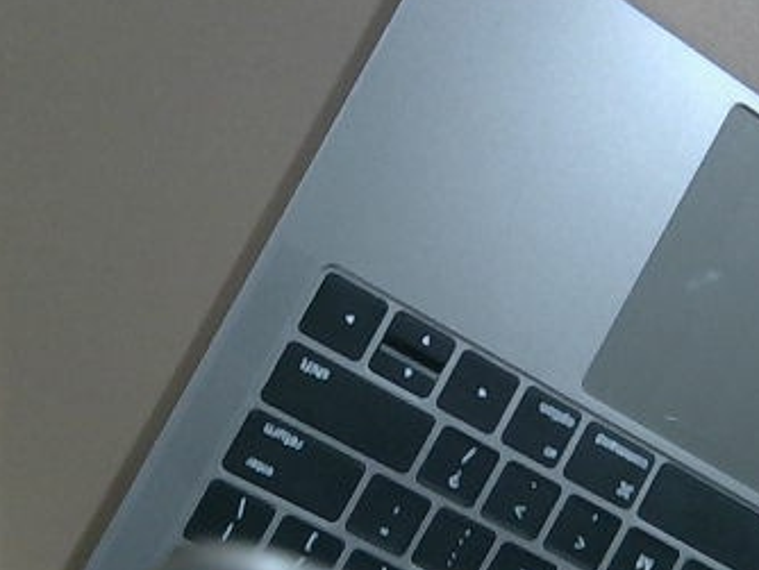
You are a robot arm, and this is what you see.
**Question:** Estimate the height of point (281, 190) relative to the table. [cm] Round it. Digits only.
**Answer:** 0

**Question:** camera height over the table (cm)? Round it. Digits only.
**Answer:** 27

